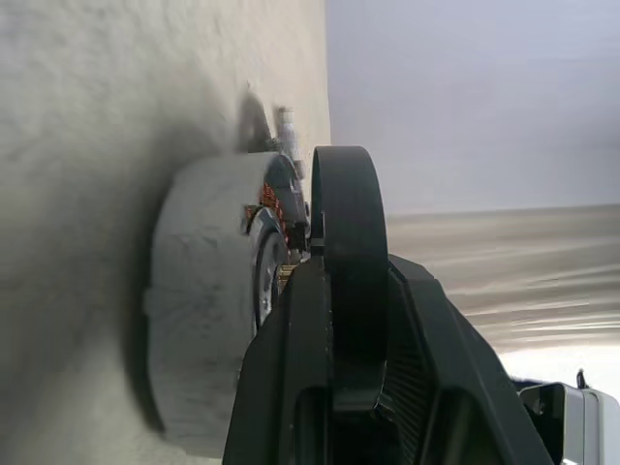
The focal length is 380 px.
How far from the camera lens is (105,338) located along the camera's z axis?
0.077 m

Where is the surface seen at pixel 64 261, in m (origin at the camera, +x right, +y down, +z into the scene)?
(-0.045, 0.005, 0.068)

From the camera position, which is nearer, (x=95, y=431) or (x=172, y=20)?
(x=95, y=431)

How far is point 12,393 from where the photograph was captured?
2.31 inches

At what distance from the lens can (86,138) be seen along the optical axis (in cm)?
7.2

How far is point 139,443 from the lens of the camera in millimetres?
85

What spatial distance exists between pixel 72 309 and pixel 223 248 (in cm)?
3.2

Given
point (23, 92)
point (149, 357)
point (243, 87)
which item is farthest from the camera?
point (243, 87)

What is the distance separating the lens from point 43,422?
0.210 feet

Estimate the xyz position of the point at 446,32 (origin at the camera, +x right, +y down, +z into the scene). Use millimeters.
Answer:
(281, -430, 793)

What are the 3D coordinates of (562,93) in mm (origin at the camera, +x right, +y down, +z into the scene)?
(580, -333, 873)

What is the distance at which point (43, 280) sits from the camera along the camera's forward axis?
6.4cm

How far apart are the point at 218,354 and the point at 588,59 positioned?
3.510ft

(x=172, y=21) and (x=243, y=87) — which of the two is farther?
(x=243, y=87)

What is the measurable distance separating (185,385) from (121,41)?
7.8 centimetres

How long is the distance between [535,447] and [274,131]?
0.198 metres

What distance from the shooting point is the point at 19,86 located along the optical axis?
6.0cm

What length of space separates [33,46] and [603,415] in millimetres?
291

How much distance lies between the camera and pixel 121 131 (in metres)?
0.081

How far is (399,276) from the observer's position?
76 millimetres

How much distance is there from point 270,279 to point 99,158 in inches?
1.99

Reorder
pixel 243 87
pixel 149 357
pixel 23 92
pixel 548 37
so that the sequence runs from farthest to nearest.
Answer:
pixel 548 37
pixel 243 87
pixel 149 357
pixel 23 92

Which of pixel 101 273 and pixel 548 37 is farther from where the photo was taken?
pixel 548 37
